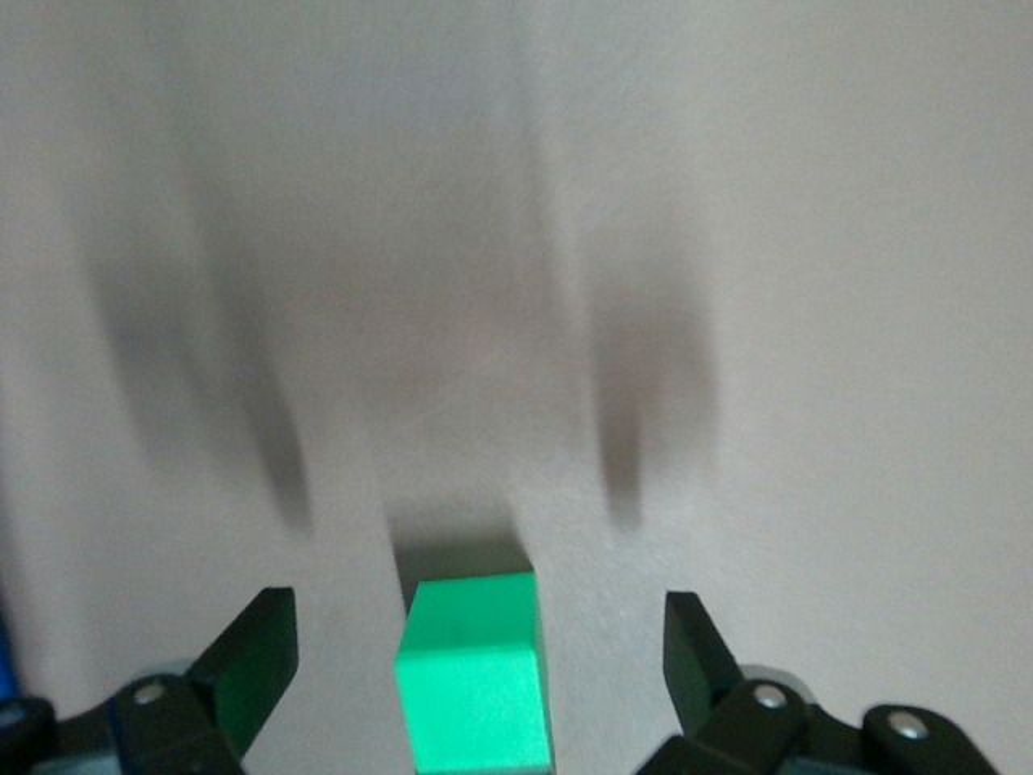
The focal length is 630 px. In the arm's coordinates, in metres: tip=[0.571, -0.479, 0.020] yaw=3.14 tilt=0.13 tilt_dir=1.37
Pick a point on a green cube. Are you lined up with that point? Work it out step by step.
Green cube: pixel (472, 670)
Going straight down, the gripper lands at: (482, 631)
Gap right in the image ≈ 0.000 m
Gap up in the image ≈ 0.006 m (measured parallel to the ground, though from here the point appears below the landing spot)
Image right, in the arm's axes = (cos(yaw), sin(yaw)) = (cos(3.14), sin(3.14)) = (-1.000, 0.002)
Image up, in the arm's axes = (-sin(yaw), cos(yaw)) = (-0.002, -1.000)
Move = gap right × image right + gap up × image up = 0.000 × (-1.000, 0.002) + 0.006 × (-0.002, -1.000) = (0.000, -0.006) m
Target = tip + move = (0.571, -0.479) + (0.000, -0.006) = (0.571, -0.485) m
Length of the move = √(0.000² + (-0.006)²) = 0.006 m
Lined up (within 0.02 m)? 0.006 < 0.02, so yes
